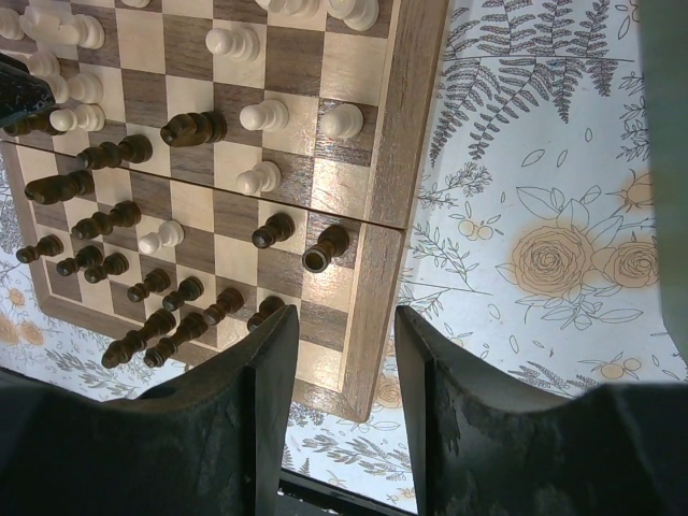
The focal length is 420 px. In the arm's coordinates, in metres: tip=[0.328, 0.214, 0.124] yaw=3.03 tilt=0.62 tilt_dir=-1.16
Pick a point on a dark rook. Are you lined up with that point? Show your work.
Dark rook: pixel (323, 249)
Where the gripper would land if lowered vertically: (399, 246)
Error right in the picture ≈ -0.033 m
Error up in the picture ≈ 0.003 m
Picture right, in the arm's axes = (cos(yaw), sin(yaw)) = (cos(3.03), sin(3.03)) = (-0.994, 0.111)
Picture up, in the arm's axes = (-sin(yaw), cos(yaw)) = (-0.111, -0.994)
Move = error right * picture right + error up * picture up = -0.033 * (-0.994, 0.111) + 0.003 * (-0.111, -0.994) = (0.032, -0.007) m
New position = tip + move = (0.328, 0.214) + (0.032, -0.007) = (0.360, 0.207) m
Length of the move = sqrt(0.032^2 + (-0.007)^2) = 0.033 m
Lined up (within 0.02 m)? 0.033 >= 0.02, so no
